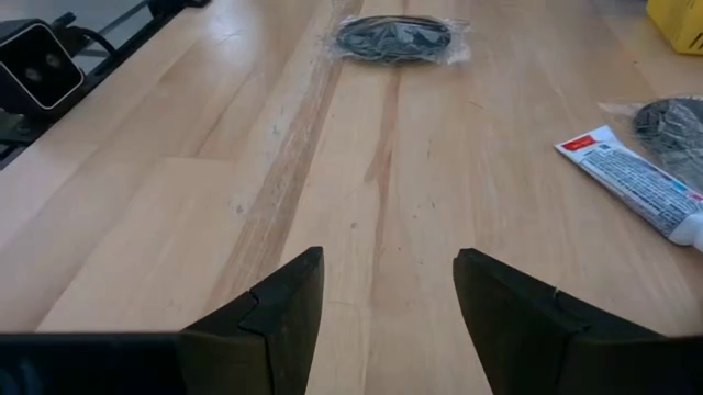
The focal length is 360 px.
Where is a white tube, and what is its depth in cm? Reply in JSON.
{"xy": [667, 203], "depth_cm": 17.1}
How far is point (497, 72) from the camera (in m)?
0.271
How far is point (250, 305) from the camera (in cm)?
6.9
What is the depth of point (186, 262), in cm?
16.6
